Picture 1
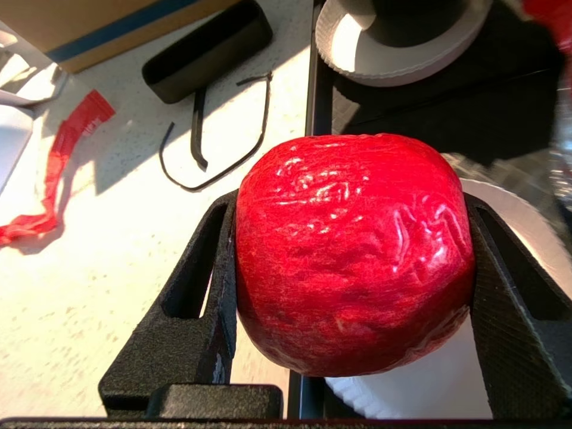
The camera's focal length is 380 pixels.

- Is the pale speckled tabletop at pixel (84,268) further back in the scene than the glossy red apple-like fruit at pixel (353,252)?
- yes
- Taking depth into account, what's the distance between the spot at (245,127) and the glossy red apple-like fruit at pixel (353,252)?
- 224 millimeters
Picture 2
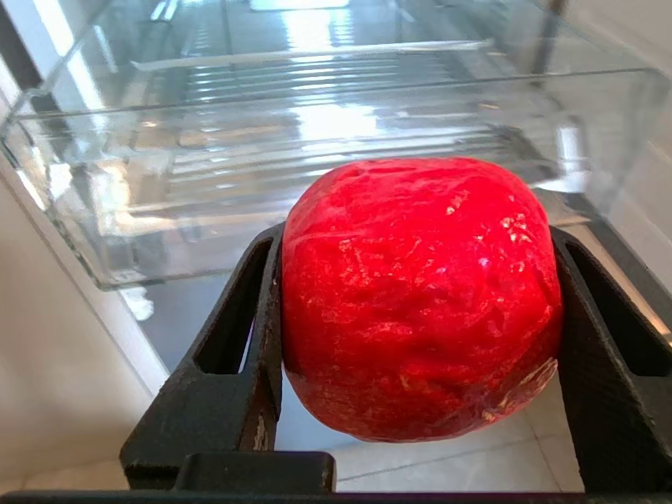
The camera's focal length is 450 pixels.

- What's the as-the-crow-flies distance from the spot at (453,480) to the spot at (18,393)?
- 895 millimeters
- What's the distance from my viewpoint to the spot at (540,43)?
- 489 millimeters
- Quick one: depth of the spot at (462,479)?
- 1031 millimeters
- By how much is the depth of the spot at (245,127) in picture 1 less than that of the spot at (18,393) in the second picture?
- 568 millimeters
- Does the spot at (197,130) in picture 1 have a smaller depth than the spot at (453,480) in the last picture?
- yes
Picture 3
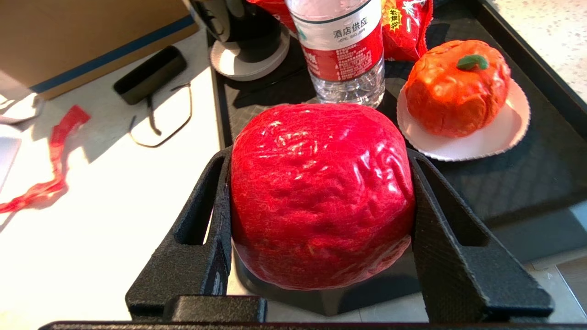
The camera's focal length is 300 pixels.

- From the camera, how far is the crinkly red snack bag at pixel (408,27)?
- 296 millimeters
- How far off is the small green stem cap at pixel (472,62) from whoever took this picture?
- 224 millimeters
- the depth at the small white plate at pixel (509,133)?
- 242 millimeters
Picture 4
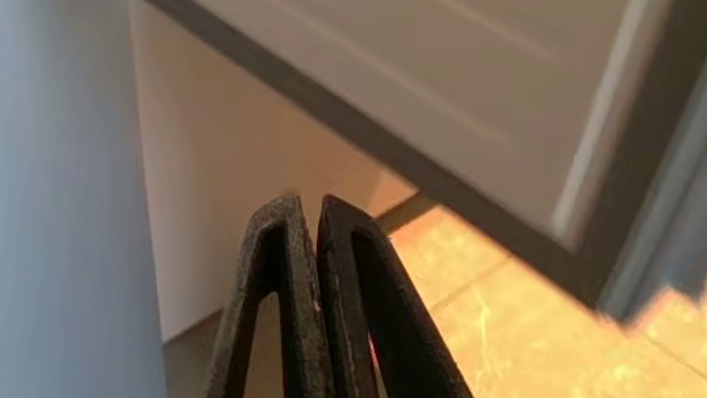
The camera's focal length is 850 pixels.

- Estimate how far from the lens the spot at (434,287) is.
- 1512 millimeters
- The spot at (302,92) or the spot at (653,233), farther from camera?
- the spot at (302,92)
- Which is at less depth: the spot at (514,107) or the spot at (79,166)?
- the spot at (514,107)
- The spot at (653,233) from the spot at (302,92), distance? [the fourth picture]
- 226 millimeters
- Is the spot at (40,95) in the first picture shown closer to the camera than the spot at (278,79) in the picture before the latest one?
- no
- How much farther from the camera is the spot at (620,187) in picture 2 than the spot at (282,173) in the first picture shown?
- 297 millimeters
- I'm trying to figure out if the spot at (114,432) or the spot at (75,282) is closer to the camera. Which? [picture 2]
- the spot at (75,282)
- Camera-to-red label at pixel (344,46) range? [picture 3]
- 221 millimeters
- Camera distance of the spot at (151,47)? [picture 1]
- 387 millimeters
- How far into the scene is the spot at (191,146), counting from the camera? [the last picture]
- 1010 millimeters
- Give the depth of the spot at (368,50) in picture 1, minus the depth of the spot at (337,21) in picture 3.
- 36 millimeters
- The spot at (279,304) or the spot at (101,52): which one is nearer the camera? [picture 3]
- the spot at (279,304)
